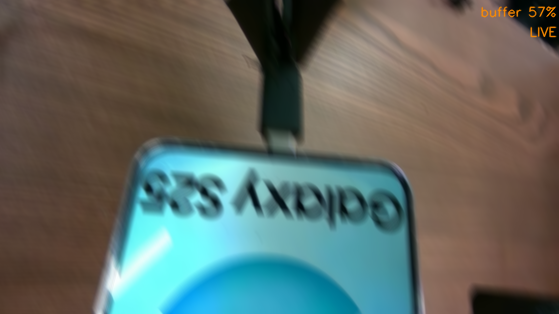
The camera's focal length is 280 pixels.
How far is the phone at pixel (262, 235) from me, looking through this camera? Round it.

6 centimetres

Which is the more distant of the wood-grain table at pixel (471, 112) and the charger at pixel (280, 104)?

the wood-grain table

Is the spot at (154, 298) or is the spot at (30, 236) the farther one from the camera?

the spot at (30, 236)

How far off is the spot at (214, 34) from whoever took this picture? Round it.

26 centimetres

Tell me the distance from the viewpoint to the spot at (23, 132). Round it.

19 centimetres

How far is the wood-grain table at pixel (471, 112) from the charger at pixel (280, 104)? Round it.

46 centimetres

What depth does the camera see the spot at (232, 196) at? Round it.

6 centimetres

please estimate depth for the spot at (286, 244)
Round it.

6 centimetres

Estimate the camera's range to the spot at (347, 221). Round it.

7 centimetres

